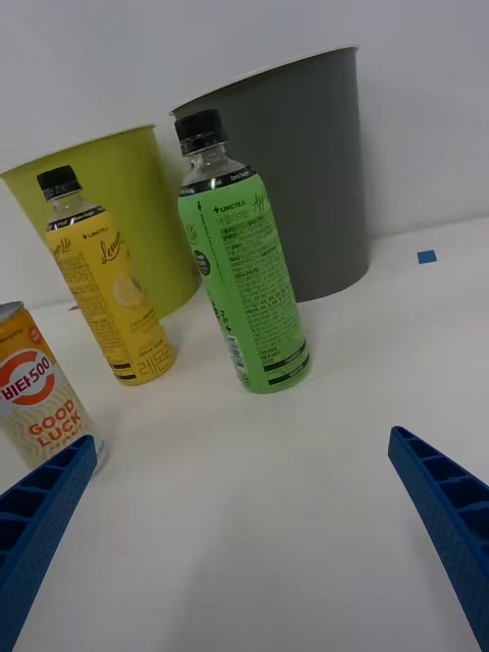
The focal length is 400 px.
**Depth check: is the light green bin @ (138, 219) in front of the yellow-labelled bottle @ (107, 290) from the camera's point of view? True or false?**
False

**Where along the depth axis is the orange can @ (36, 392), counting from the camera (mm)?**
256

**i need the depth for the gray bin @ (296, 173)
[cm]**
38.5

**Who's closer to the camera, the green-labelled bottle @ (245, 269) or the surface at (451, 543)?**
surface at (451, 543)

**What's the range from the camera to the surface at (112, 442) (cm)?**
32.6

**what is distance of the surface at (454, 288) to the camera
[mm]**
383

